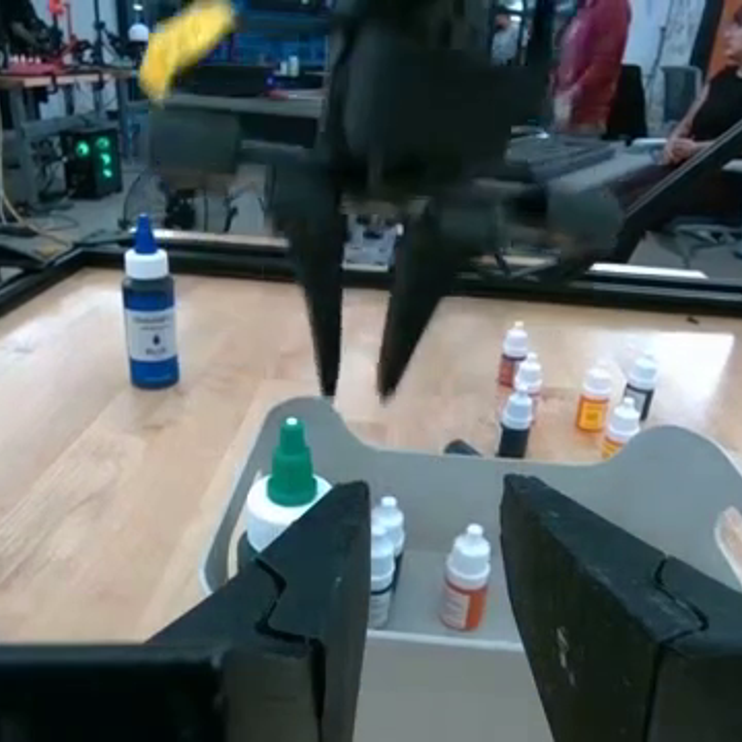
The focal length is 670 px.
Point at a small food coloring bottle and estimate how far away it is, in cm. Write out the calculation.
Pixel: (594, 402)
Opposite edges: (588, 432), (600, 367)
Span in the image = sqrt((600 - 588)^2 + (432 - 367)^2) = 66 px
Physical span ≈ 4.4 cm
Depth = focal length * physical span / span in the image = 670 * 4.4 / 66 = 44.7 cm
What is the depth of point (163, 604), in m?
0.284
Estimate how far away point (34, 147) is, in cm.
362.0
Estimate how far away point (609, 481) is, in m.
0.307
